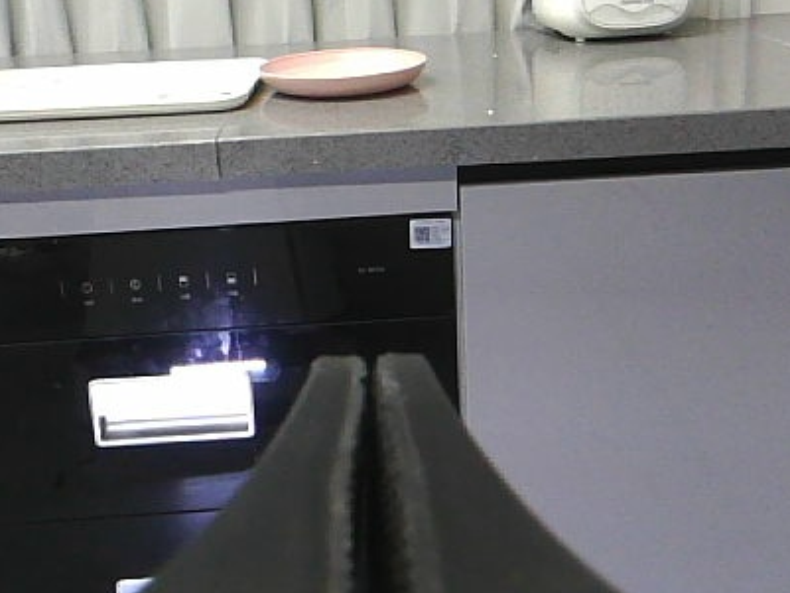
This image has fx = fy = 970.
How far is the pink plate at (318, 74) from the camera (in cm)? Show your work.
Actual size ≈ 18.1 cm
Endpoints: (261, 78), (422, 67)
Size in pixels = √((422 - 261)² + (78 - 67)²) = 161 px
Distance = focal length · actual size / size in pixels = 970 · 18.1 / 161 = 109.0 cm
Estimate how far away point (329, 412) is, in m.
0.099
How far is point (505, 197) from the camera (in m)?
0.952
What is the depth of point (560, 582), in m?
0.072
